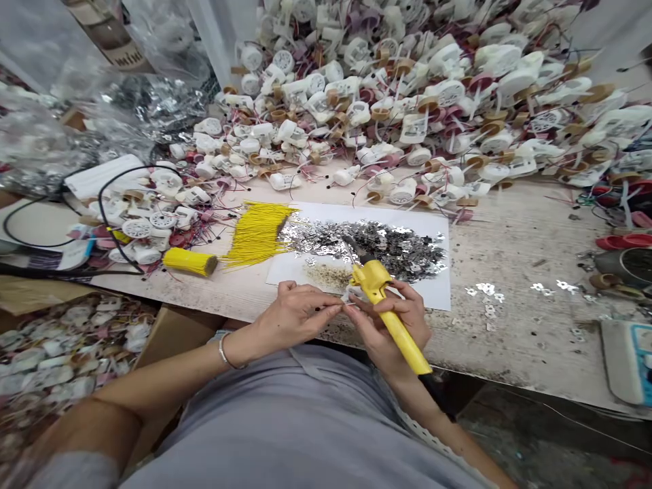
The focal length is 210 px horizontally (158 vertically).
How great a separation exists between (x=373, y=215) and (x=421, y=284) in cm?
17.0

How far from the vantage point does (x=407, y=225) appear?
39.6cm

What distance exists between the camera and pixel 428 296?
356 millimetres

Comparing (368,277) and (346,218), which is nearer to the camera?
(368,277)

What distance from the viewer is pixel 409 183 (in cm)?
39.9

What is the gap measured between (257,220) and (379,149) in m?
0.276

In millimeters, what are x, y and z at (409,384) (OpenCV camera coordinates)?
(84, 194, 240)

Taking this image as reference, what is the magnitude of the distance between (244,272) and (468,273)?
365 millimetres

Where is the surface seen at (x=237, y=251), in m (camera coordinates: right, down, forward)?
(-0.161, 0.016, 0.361)

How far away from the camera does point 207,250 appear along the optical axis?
36.5cm

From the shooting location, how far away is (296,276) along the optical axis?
1.159ft

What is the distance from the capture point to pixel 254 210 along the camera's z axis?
1.282 feet

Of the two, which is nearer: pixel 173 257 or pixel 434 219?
pixel 173 257

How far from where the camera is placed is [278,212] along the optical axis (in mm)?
390

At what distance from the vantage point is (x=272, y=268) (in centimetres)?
35.7

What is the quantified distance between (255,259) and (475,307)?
1.161 ft

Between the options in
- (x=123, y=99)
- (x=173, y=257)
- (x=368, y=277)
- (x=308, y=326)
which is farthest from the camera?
(x=123, y=99)

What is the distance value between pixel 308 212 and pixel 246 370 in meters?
0.340

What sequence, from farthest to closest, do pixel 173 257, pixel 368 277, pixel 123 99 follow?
pixel 123 99 → pixel 173 257 → pixel 368 277

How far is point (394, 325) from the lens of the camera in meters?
0.234

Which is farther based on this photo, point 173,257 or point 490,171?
point 490,171

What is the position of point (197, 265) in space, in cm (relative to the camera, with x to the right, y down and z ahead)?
(-20.7, 4.6, 31.2)

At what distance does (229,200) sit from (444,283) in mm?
431
